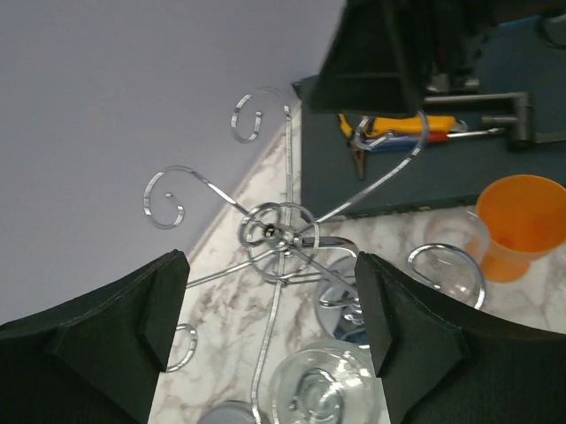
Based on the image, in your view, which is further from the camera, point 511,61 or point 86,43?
point 511,61

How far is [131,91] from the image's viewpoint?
18.01 inches

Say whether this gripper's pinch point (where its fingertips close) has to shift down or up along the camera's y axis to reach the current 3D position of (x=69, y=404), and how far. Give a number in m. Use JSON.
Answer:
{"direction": "down", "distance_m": 0.020}

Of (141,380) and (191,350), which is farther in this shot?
(191,350)

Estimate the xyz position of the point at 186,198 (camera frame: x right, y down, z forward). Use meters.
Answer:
(-0.178, -0.032, 0.617)

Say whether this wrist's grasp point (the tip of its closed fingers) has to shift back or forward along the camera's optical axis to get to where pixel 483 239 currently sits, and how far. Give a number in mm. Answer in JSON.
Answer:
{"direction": "forward", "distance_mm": 156}

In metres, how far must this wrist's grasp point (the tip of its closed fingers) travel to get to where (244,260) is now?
0.486

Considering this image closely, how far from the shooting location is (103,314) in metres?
0.083

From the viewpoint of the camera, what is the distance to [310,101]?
0.226 m

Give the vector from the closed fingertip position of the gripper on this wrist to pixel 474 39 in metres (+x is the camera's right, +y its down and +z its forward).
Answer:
(0.096, -0.102, 0.012)

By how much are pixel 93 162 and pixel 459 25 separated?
459mm

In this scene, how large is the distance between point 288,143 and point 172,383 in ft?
1.583

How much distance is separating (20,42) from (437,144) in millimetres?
531

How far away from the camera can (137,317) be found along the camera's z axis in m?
0.102

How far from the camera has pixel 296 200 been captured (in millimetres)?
629

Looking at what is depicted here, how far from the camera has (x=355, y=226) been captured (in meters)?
0.571

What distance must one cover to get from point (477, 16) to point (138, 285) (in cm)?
17.8

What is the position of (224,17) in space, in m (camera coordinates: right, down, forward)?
(-0.091, -0.294, 0.507)

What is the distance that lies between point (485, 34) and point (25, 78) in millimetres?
429

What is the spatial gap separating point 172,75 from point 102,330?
0.481 m

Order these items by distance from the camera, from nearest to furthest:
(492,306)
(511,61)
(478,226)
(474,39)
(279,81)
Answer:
(474,39)
(478,226)
(492,306)
(511,61)
(279,81)

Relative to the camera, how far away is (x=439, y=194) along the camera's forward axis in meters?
0.494

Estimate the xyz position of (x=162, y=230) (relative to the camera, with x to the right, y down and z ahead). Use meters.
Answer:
(-0.218, 0.026, 0.611)

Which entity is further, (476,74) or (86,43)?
(476,74)

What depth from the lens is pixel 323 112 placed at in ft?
0.744

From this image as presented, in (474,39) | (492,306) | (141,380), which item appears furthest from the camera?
(492,306)

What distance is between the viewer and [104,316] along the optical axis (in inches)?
3.29
